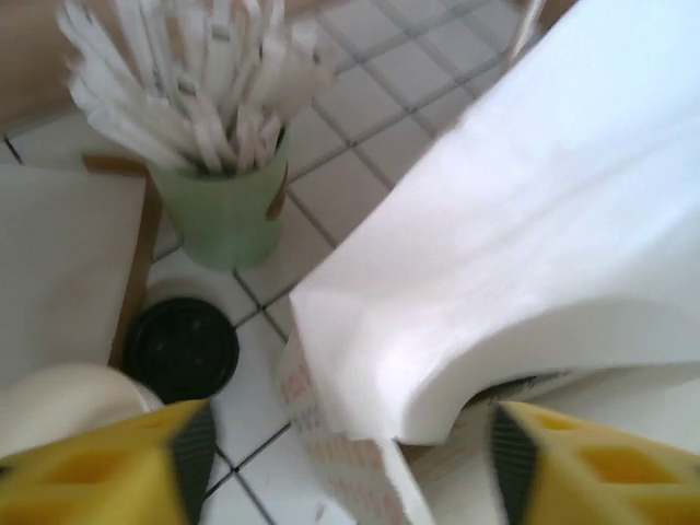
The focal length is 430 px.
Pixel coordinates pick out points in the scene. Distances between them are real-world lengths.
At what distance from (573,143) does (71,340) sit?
36.1 cm

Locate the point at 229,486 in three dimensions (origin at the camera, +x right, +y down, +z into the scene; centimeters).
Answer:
(-9.7, 18.0, 35.0)

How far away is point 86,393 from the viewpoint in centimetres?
21.8

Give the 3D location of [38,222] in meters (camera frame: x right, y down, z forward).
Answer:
(-0.262, -0.036, 0.363)

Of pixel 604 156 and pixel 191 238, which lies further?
pixel 191 238

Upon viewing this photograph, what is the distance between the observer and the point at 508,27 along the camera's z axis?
25.54 inches

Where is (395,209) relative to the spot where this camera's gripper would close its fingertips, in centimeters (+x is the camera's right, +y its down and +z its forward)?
(1.2, -5.0, 3.3)

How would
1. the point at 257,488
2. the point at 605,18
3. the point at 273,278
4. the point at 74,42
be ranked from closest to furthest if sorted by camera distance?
1. the point at 605,18
2. the point at 74,42
3. the point at 257,488
4. the point at 273,278

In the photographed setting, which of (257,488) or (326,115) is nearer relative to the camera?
(257,488)

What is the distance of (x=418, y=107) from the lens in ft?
1.81

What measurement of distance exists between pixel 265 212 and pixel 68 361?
189 mm

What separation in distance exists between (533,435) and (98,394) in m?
0.22

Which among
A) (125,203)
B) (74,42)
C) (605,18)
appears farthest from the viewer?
(125,203)

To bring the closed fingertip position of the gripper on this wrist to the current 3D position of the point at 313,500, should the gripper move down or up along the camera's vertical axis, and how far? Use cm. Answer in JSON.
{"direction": "down", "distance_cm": 16.1}

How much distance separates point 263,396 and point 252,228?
0.489ft

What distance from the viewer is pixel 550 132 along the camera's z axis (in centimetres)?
13.5

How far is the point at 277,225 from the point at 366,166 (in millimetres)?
153

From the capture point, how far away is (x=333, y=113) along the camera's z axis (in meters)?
0.52

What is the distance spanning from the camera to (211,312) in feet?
1.21

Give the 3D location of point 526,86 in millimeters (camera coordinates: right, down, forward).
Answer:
(51, -51, 122)

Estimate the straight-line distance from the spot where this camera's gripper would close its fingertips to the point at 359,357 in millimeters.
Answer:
59

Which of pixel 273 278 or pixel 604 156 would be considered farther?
pixel 273 278

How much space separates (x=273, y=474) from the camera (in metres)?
0.36

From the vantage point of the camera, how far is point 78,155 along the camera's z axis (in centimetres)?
44.0

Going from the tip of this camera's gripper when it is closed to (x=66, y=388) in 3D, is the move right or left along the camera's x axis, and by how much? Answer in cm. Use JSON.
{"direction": "left", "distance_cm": 14.5}

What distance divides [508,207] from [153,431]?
0.12 meters

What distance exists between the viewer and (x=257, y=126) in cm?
23.4
